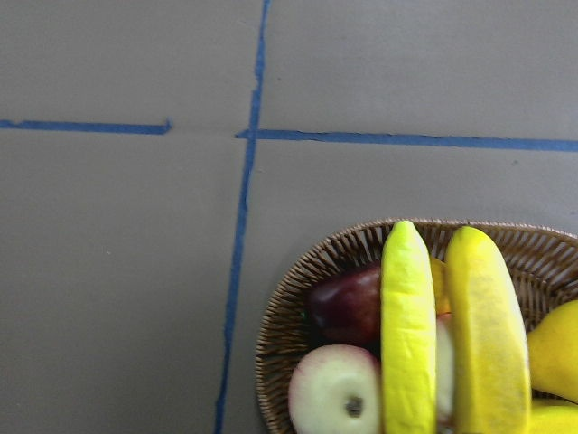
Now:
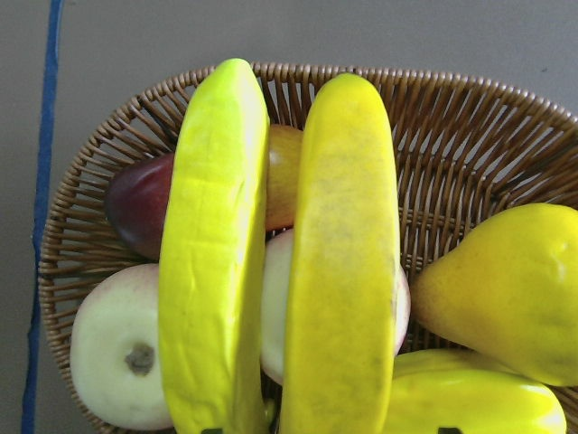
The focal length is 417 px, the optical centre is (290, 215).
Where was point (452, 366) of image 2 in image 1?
[547, 405]
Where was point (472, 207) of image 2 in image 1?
[538, 300]
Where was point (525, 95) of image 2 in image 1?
[570, 236]
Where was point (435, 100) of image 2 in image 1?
[513, 237]
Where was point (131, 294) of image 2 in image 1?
[343, 363]
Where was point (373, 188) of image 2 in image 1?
[503, 296]
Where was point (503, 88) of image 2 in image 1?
[557, 232]
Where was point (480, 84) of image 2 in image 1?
[543, 229]
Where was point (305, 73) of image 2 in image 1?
[438, 224]
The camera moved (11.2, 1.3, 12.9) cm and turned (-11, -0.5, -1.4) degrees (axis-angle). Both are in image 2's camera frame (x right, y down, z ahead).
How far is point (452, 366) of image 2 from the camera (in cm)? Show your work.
Same point in image 1: (547, 405)
Lens distortion: small
Without the rotation = (547, 405) rotated by (11, 0.5, 1.4) degrees = (531, 322)
Disparity in x = 531 - 452 = 79 px
Pixels from centre = 531 - 290 = 241 px
Depth = (focal length * move right - pixels from centre * move ahead) / disparity = (417 * 11.2 - 241 * 12.9) / 79 = (4670.4 - 3108.9) / 79 = 1561.5 / 79 = 19.8 cm
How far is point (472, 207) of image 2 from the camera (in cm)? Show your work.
Same point in image 1: (538, 300)
Lens distortion: small
Without the rotation = (538, 300) rotated by (11, 0.5, 1.4) degrees = (536, 225)
Disparity in x = 536 - 472 = 64 px
Pixels from centre = 536 - 290 = 246 px
Depth = (focal length * move right - pixels from centre * move ahead) / disparity = (417 * 11.2 - 246 * 12.9) / 64 = (4670.4 - 3173.4) / 64 = 1497 / 64 = 23.4 cm
